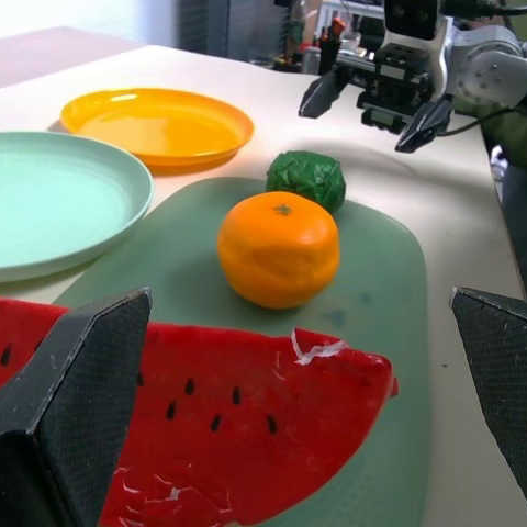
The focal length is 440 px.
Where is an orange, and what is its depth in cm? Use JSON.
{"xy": [277, 238], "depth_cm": 23.4}
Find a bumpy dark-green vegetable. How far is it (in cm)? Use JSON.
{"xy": [311, 175], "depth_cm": 32.8}
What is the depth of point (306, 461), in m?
0.140
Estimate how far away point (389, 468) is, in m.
0.190
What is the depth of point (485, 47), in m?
0.370
